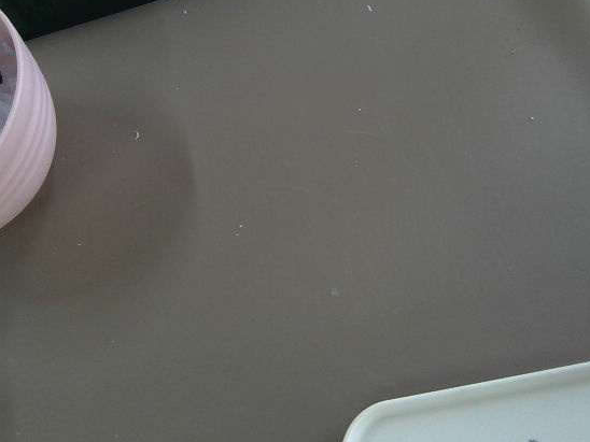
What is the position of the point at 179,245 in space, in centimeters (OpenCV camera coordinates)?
(-8.6, 1.8, 37.5)

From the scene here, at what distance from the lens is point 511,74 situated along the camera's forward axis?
372 millimetres

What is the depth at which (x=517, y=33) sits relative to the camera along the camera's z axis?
38.2 centimetres

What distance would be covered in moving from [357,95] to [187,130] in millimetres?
138

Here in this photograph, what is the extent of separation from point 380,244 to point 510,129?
0.416 ft

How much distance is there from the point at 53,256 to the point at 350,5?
0.312m

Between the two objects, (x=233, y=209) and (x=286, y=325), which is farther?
(x=233, y=209)

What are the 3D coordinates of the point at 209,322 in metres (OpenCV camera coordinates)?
(-0.060, 0.071, 0.351)

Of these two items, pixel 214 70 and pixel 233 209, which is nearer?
pixel 233 209

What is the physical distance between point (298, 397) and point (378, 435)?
0.181ft

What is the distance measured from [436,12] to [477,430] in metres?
0.313

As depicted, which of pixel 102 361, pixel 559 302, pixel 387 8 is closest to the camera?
pixel 559 302

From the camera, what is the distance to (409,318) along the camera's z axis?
32.7cm

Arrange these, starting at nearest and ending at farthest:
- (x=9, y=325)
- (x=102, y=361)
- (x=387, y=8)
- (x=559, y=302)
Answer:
(x=559, y=302) → (x=102, y=361) → (x=9, y=325) → (x=387, y=8)

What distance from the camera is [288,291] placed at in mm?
348

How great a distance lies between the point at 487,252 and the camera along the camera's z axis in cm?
33.2

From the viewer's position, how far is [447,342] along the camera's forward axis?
0.318 metres

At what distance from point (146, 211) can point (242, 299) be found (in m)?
0.106

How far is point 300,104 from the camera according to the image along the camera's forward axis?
0.396 meters

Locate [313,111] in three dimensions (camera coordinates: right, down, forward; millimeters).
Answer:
(15, -86, 392)

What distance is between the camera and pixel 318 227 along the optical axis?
0.360 m

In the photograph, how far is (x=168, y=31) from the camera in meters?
0.444

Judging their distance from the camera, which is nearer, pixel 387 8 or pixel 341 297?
pixel 341 297
